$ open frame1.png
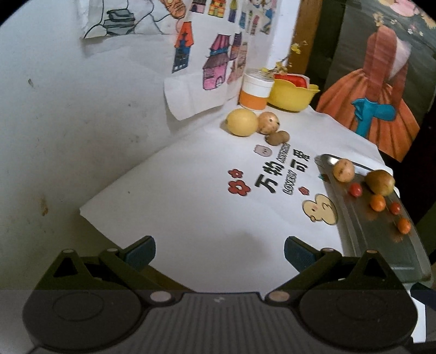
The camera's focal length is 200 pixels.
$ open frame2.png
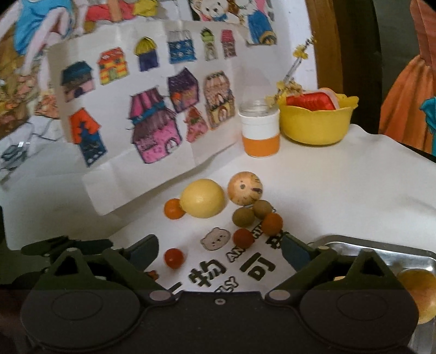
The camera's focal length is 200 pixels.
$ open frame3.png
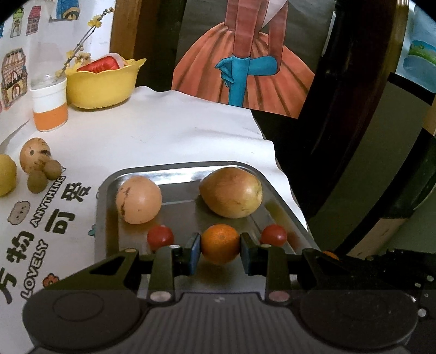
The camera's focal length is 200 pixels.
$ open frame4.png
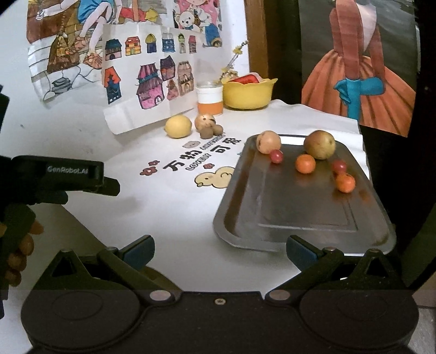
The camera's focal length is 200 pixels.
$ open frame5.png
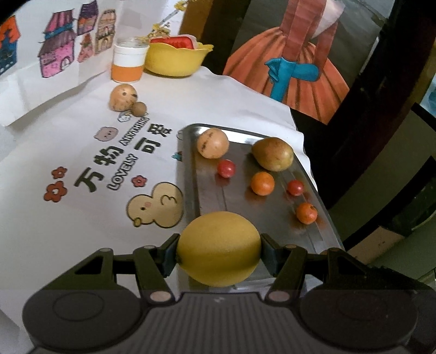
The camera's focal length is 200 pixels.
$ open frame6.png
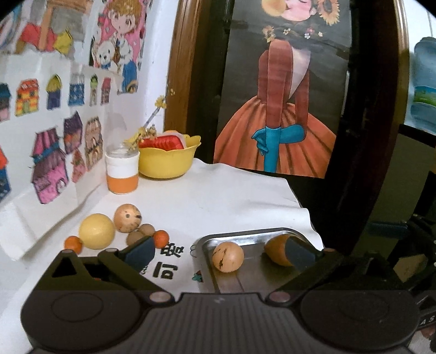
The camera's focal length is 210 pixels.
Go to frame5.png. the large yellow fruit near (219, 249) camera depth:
4.7 in
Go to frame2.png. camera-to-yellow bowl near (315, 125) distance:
14.3 in
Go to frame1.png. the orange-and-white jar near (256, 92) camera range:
19.3 in
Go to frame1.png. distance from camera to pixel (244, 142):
14.8 in
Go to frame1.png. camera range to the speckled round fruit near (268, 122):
15.5 in
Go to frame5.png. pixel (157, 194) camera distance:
8.8 in
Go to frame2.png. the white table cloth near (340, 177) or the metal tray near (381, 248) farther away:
The white table cloth
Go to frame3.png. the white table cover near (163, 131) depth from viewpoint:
13.7 in
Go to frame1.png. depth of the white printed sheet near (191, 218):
8.7 in
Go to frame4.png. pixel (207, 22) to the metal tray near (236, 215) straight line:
26.2 in
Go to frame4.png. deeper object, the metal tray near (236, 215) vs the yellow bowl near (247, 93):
The yellow bowl
